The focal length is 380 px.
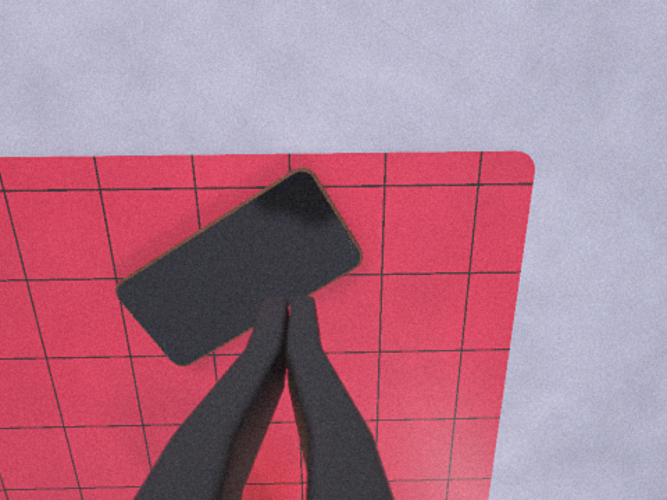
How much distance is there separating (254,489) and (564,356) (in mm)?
257

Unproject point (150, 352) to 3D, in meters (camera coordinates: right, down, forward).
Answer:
(-0.127, 0.071, 0.261)

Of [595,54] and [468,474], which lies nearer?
[595,54]

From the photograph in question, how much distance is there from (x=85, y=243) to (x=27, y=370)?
4.27 inches

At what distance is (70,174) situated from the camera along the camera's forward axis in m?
0.23

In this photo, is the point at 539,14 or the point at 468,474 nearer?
the point at 539,14

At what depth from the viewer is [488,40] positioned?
0.21 meters

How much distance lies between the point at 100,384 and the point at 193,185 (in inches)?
6.39

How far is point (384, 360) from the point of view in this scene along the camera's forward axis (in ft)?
0.88

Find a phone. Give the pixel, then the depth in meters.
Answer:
(241,267), 0.237 meters

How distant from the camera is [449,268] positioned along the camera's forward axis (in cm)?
25.0

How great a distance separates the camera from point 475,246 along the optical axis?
246mm

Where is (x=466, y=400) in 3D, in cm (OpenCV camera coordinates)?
(9.8, 11.2, 28.0)

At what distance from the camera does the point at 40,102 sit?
21.5 centimetres

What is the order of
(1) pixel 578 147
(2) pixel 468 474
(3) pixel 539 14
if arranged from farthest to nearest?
(2) pixel 468 474
(1) pixel 578 147
(3) pixel 539 14

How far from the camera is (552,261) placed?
9.93 inches

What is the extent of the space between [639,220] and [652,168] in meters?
0.03

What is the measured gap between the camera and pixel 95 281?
245mm
